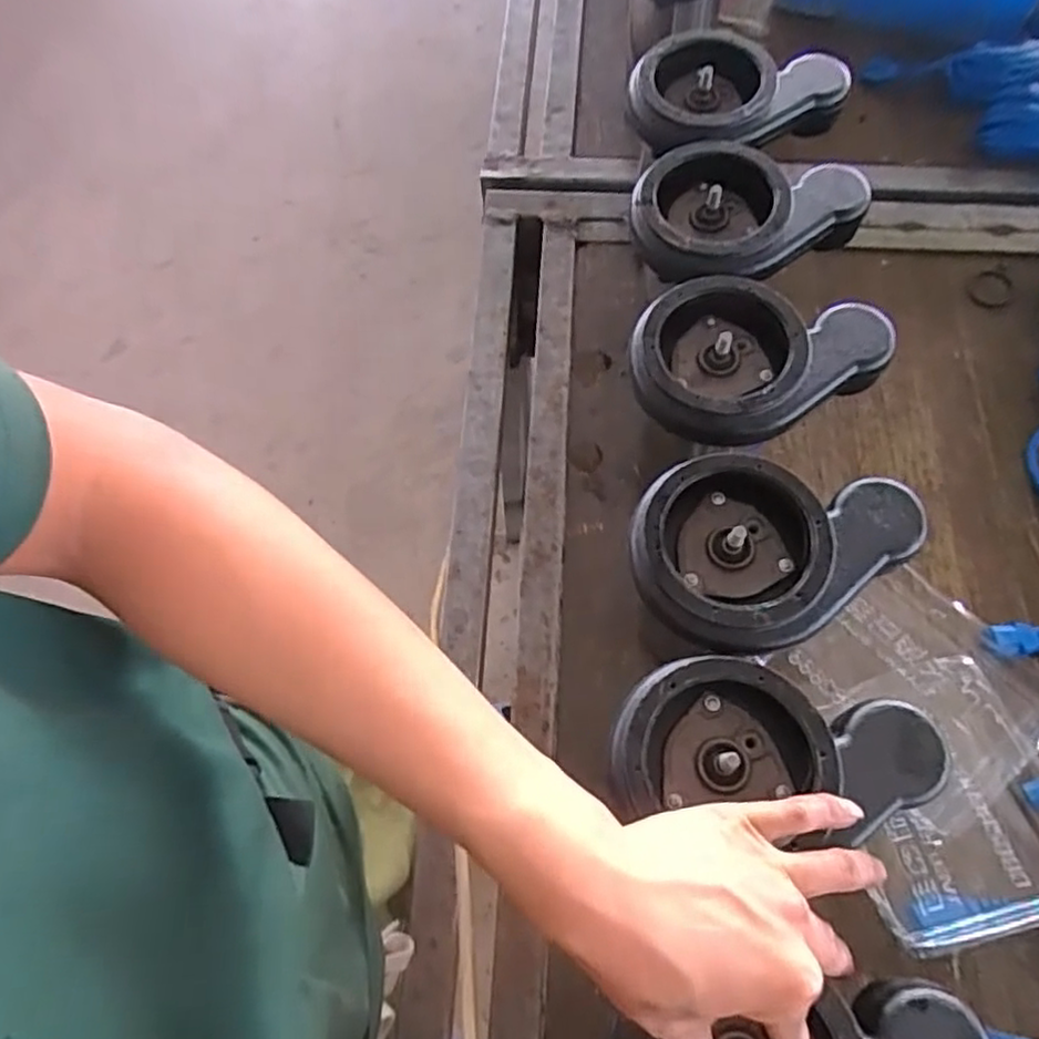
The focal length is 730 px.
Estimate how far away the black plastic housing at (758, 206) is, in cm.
54.7
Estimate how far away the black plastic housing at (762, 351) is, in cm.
49.7
